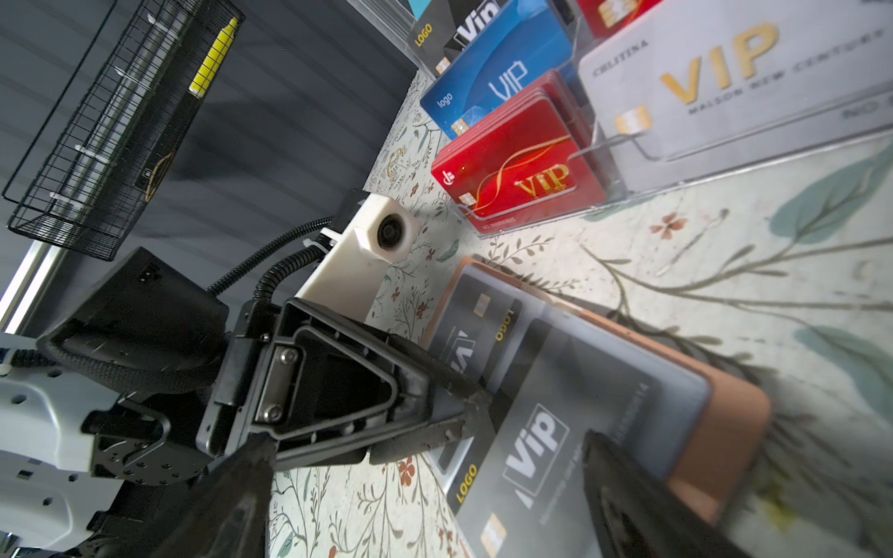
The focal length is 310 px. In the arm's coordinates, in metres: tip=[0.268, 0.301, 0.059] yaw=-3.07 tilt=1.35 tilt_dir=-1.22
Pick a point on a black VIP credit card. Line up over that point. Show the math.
Black VIP credit card: at (531, 459)
Going straight down, the gripper lands at: (525, 474)
Gap right in the image ≈ 0.004 m
Gap up in the image ≈ 0.004 m
Image right, in the arm's axes = (cos(yaw), sin(yaw)) = (cos(-3.07), sin(-3.07)) = (-0.997, -0.072)
Image up, in the arm's axes = (-sin(yaw), cos(yaw)) = (0.072, -0.997)
Move = gap right × image right + gap up × image up = 0.004 × (-0.997, -0.072) + 0.004 × (0.072, -0.997) = (-0.004, -0.004) m
Goal = tip + move = (0.268, 0.301) + (-0.004, -0.004) = (0.264, 0.297) m
Distance to move = √((-0.004)² + (-0.004)²) = 0.006 m
Lined up already (within 0.02 m)? 0.006 < 0.02, so yes
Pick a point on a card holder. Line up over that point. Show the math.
Card holder: at (724, 424)
Going straight down, the gripper lands at: (525, 474)
Gap right in the image ≈ 0.064 m
Gap up in the image ≈ 0.000 m
Image right, in the arm's axes = (cos(yaw), sin(yaw)) = (cos(-3.07), sin(-3.07)) = (-0.997, -0.072)
Image up, in the arm's axes = (-sin(yaw), cos(yaw)) = (0.072, -0.997)
Move = gap right × image right + gap up × image up = 0.064 × (-0.997, -0.072) + 0.000 × (0.072, -0.997) = (-0.064, -0.005) m
Goal = tip + move = (0.268, 0.301) + (-0.064, -0.005) = (0.204, 0.296) m
Distance to move = √((-0.064)² + (-0.005)²) = 0.064 m
Lined up already (within 0.02 m)? 0.064 ≥ 0.02, so no
